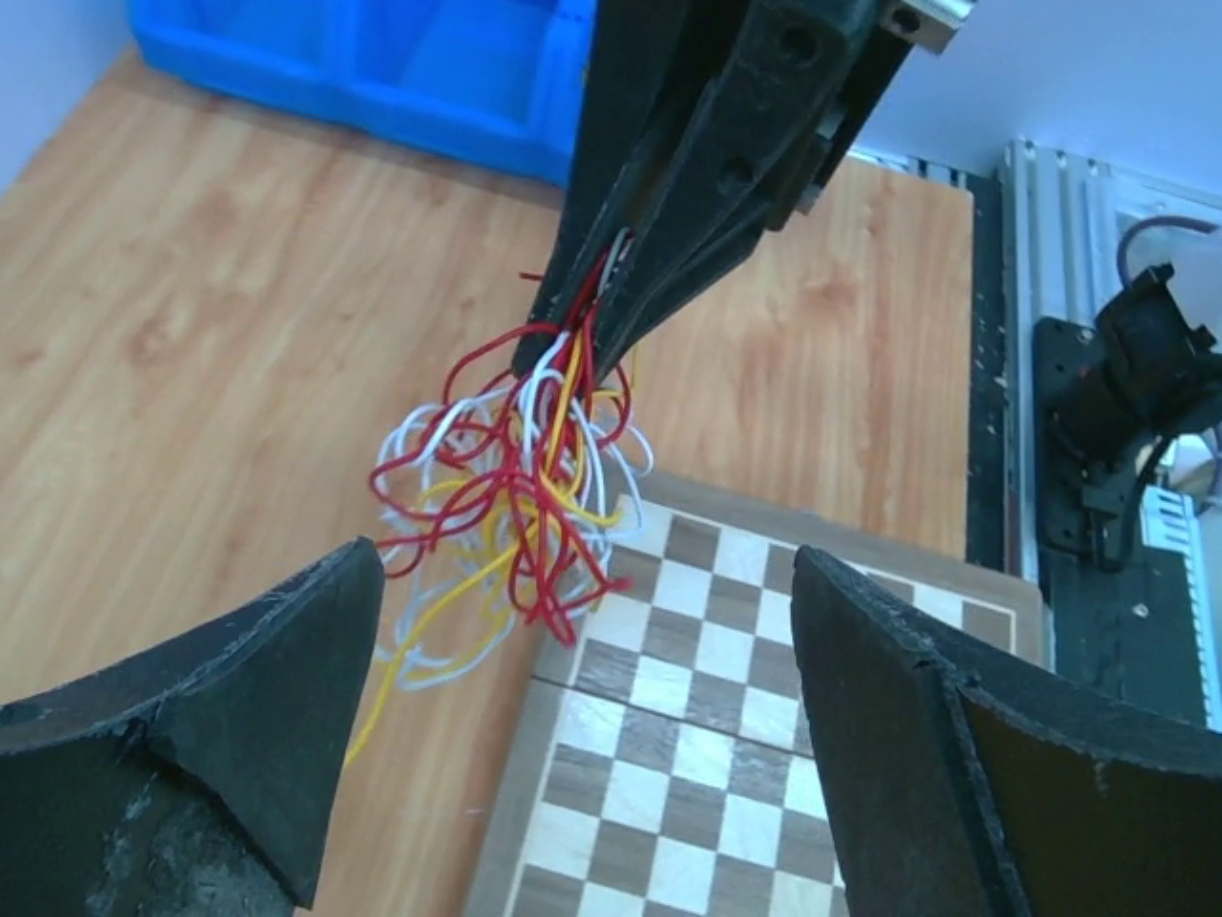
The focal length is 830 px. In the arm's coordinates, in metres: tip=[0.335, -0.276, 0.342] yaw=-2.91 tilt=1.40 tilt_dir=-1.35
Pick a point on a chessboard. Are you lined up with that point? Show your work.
Chessboard: pixel (655, 816)
Where the gripper would land if it went straight down: (533, 797)
Offset right in the image ≈ 0.063 m
Offset up in the image ≈ -0.008 m
Image right, in the arm's axes = (cos(yaw), sin(yaw)) = (cos(-2.91), sin(-2.91)) = (-0.973, -0.230)
Image up, in the arm's axes = (-sin(yaw), cos(yaw)) = (0.230, -0.973)
Move = offset right × image right + offset up × image up = 0.063 × (-0.973, -0.230) + (-0.008) × (0.230, -0.973) = (-0.063, -0.007) m
Goal = tip + move = (0.335, -0.276) + (-0.063, -0.007) = (0.272, -0.283) m
Distance to move = √((-0.063)² + (-0.007)²) = 0.063 m
Lined up (within 0.02 m)? 0.063 ≥ 0.02, so no
